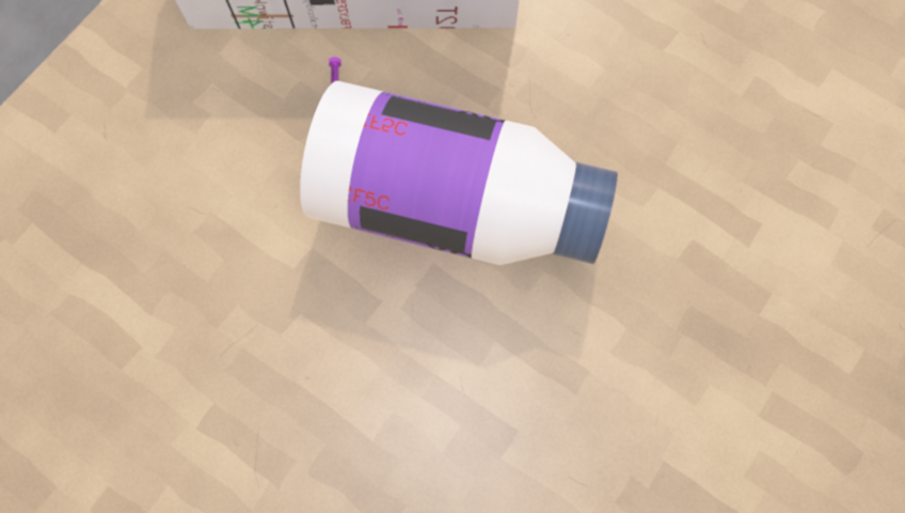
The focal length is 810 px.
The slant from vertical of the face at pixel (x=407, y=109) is 58 deg.
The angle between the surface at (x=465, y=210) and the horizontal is 41 deg.
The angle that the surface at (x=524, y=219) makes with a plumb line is 43 deg.
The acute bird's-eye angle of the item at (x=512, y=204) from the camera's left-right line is 15 deg.
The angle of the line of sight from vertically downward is 17 deg.
